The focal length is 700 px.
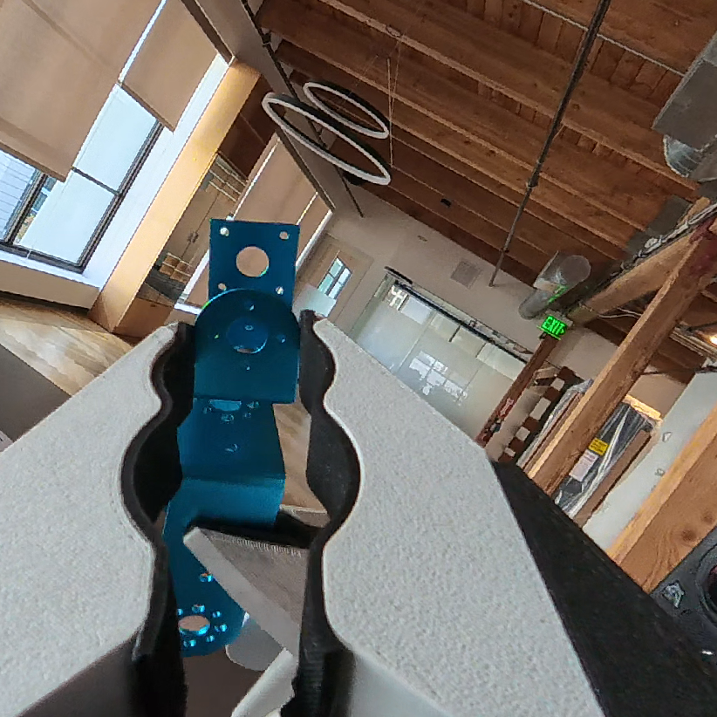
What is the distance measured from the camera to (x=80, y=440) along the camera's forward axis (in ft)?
0.307

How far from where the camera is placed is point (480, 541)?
3.35 inches

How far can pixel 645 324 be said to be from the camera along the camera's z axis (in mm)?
4692

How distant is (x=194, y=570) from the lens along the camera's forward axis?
0.163 metres

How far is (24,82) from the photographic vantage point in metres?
4.469

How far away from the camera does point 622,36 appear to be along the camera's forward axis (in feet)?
11.953

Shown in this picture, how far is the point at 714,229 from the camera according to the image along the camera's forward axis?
14.832 feet
